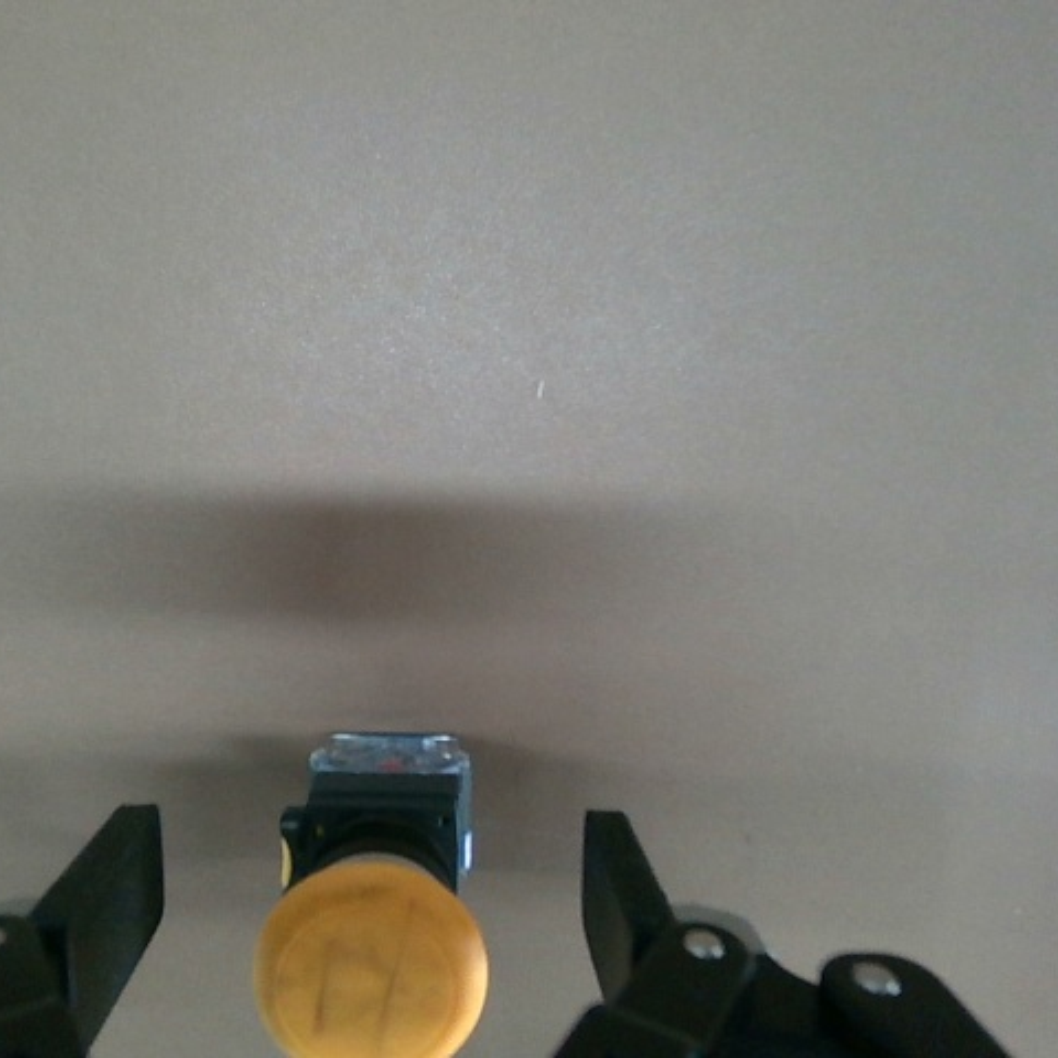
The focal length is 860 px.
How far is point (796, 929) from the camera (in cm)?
22.0
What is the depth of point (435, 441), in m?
0.205
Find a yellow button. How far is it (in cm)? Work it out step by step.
Position in the image: (373, 959)
Edges: (256, 959), (486, 959)
Size in the image = 486 - 256 = 230 px
Physical size ~ 3.8 cm
Distance = focal length * physical size / size in the image = 860 * 3.8 / 230 = 14.2 cm
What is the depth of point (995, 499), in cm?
20.7
